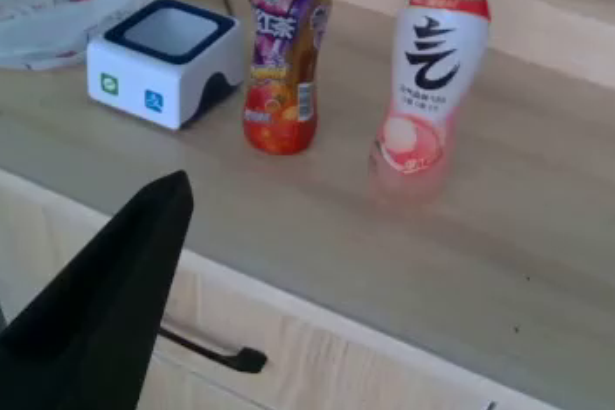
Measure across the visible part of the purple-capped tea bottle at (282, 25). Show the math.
True span ~ 5.4 cm
Edge pixels: (255, 24), (327, 27)
Span in the image = sqrt((327 - 255)**2 + (27 - 24)**2) = 72 px
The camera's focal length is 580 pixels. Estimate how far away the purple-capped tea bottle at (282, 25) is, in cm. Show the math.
Depth = focal length * true span / span in the image = 580 * 5.4 / 72 = 43.5 cm
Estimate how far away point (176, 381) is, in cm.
53.2
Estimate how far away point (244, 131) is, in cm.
50.7
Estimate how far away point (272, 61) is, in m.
0.448
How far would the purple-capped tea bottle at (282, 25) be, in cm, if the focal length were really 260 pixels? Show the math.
Depth = focal length * true span / span in the image = 260 * 5.4 / 72 = 19.5 cm
